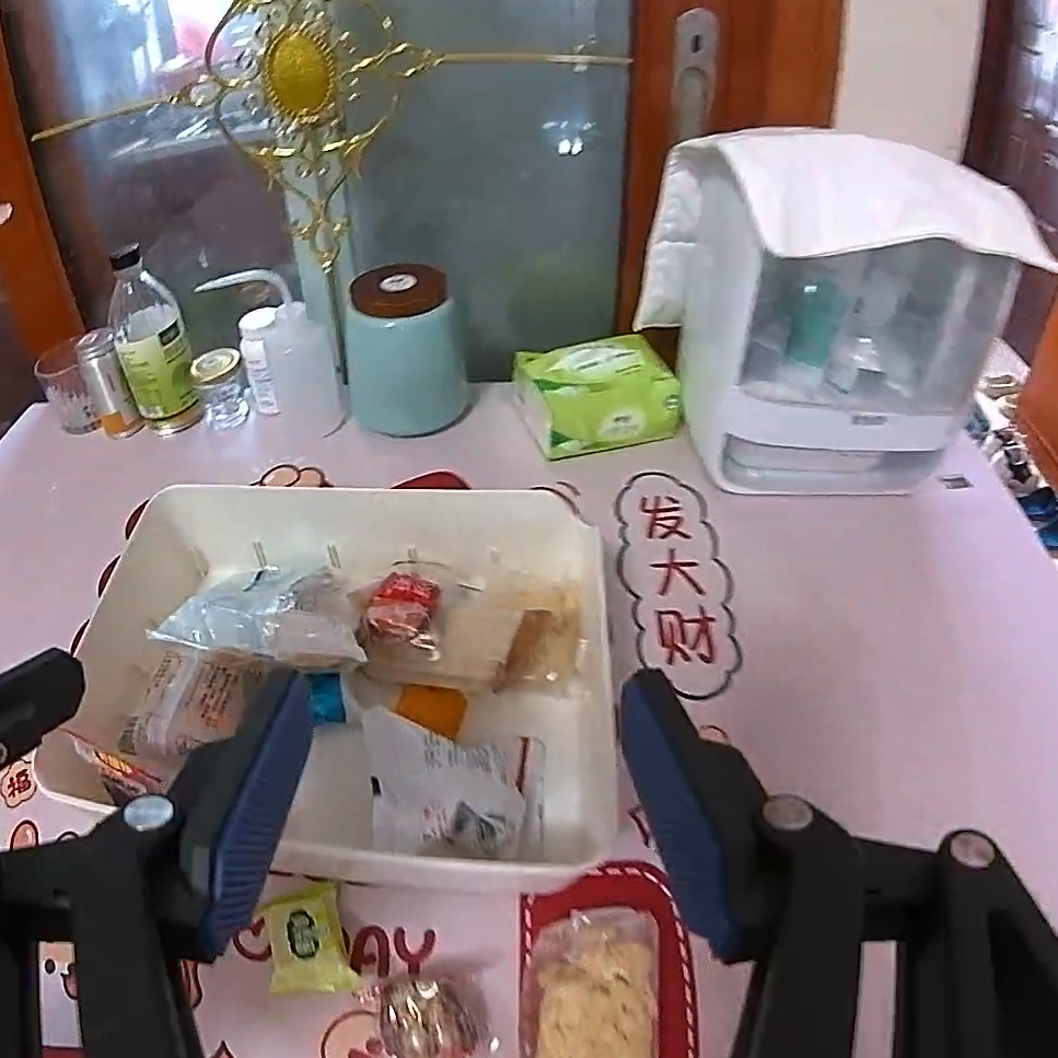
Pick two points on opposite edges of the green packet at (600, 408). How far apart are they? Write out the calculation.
True span ≈ 9.7 cm
Endpoints: (589, 342), (607, 448)
Span in pixels = √((607 - 589)² + (448 - 342)²) = 108 px
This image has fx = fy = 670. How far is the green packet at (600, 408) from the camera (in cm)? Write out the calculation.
Distance = focal length · true span / span in pixels = 670 · 9.7 / 108 = 60.2 cm
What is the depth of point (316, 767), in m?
0.39
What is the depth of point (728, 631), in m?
0.45
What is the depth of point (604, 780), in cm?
30.7
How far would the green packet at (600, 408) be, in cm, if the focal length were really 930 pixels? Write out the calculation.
Distance = focal length · true span / span in pixels = 930 · 9.7 / 108 = 83.5 cm
